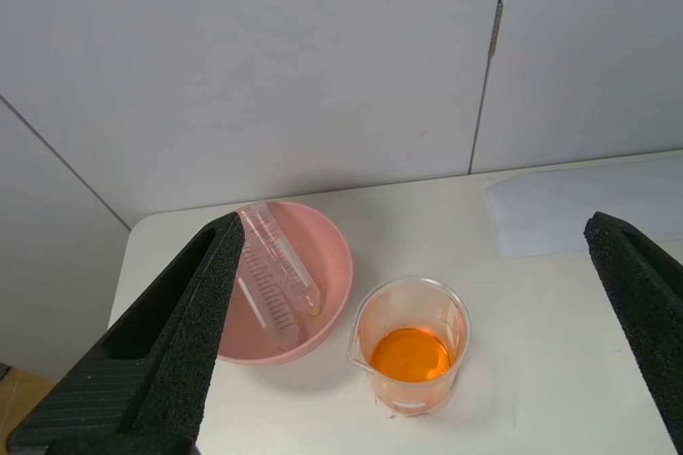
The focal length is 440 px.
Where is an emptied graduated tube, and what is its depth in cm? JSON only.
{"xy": [295, 284], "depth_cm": 40.9}
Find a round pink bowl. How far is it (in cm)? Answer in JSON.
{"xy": [314, 235], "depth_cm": 41.2}
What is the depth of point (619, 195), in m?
0.472
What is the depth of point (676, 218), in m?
0.453
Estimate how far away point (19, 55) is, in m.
0.318
